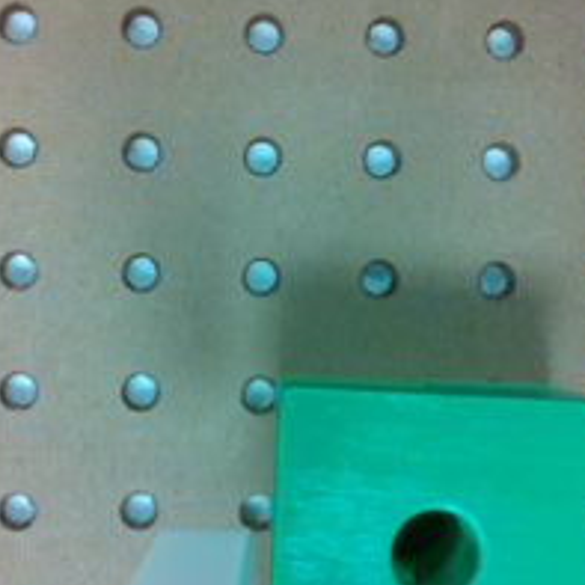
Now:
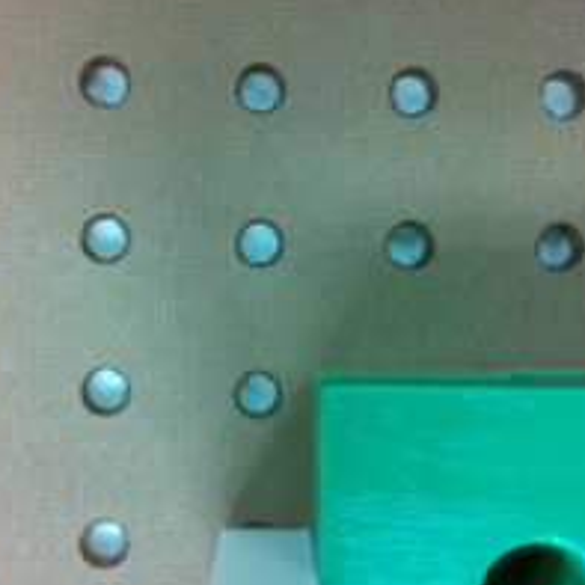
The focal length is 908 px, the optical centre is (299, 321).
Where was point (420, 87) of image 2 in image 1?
[388, 155]
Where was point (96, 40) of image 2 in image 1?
[135, 119]
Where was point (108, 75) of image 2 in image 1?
[144, 145]
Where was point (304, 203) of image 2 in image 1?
[296, 246]
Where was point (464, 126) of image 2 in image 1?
[422, 186]
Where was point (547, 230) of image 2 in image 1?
[487, 267]
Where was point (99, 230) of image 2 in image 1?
[136, 266]
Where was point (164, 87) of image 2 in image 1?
[188, 155]
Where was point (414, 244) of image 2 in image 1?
[383, 278]
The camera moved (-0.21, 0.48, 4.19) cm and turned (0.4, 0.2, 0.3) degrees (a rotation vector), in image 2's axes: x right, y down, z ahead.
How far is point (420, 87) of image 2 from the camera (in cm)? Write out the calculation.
In image 1: (388, 155)
Lens distortion: small
Corrected for the turn = (388, 155) rotated by (-0.4, -0.2, -0.3) degrees = (384, 161)
Shift in y = 161 - 87 = 74 px
Pixels from centre = 161 - 321 = -160 px
Depth = (focal length * move down - pixels from centre * move ahead) / shift = (908 * 0.48 - (-160) * 4.19) / 74 = (435.84 - (-670.4)) / 74 = 1106.24 / 74 = 14.9 cm
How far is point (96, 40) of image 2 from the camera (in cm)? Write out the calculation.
In image 1: (135, 119)
Lens distortion: small
Corrected for the turn = (135, 119) rotated by (-0.4, -0.2, -0.3) degrees = (131, 126)
Shift in y = 126 - 40 = 86 px
Pixels from centre = 126 - 321 = -195 px
Depth = (focal length * move down - pixels from centre * move ahead) / shift = (908 * 0.48 - (-195) * 4.19) / 86 = (435.84 - (-817.05)) / 86 = 1252.89 / 86 = 14.6 cm
